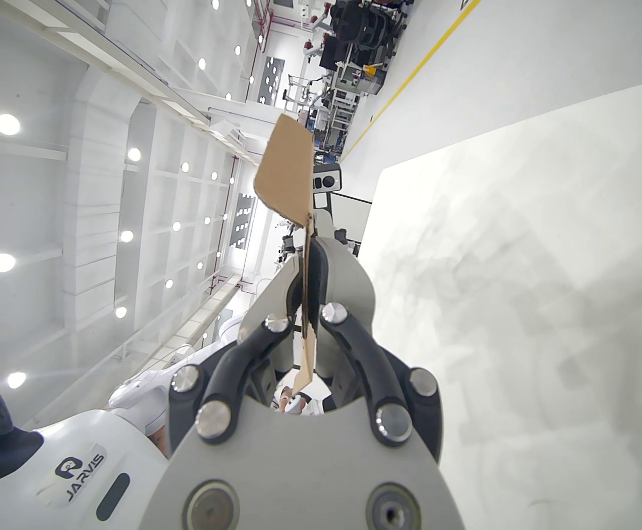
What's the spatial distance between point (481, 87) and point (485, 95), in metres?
Around 0.081 m.

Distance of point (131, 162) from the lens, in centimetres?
Around 378.7 cm.

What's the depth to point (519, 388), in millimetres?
Around 183 mm.

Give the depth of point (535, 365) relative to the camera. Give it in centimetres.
Around 17.5 cm.

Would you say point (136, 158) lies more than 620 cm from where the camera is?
No.

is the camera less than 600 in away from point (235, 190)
Yes.

